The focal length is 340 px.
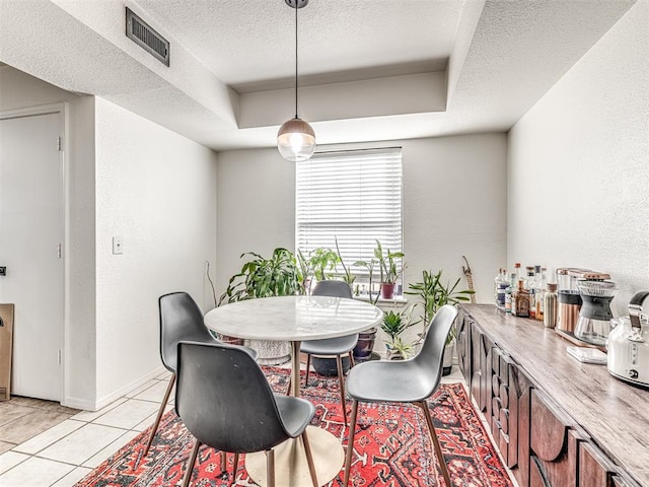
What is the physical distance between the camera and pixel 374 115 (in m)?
2.88

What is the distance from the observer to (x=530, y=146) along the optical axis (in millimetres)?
2670

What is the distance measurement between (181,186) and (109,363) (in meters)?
1.71

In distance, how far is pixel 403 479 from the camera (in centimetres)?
176

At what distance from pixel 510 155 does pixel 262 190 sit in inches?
102

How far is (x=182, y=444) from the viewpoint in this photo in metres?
2.05

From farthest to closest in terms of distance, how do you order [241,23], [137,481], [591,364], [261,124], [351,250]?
[351,250]
[261,124]
[241,23]
[137,481]
[591,364]

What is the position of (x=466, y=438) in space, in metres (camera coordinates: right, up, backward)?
(0.88, -1.20, -2.10)

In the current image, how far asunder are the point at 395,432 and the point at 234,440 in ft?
4.43

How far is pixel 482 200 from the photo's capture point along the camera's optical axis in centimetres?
337

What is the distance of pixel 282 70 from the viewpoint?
277 cm

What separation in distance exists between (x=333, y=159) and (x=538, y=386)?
9.83ft

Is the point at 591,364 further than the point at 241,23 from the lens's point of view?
No

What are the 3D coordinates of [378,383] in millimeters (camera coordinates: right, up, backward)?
(281, -722, -1764)

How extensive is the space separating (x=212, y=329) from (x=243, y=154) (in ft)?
9.09

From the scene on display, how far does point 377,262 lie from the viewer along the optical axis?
3.58 metres

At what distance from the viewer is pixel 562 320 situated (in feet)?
5.83

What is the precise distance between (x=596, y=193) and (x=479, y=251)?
1.66 meters

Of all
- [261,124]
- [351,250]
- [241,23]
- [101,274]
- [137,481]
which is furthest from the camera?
[351,250]

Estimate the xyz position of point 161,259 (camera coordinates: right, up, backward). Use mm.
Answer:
(-1511, -146, -3162)

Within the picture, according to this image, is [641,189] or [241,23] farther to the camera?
[241,23]

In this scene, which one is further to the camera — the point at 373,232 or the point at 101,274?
the point at 373,232

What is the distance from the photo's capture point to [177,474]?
5.87ft
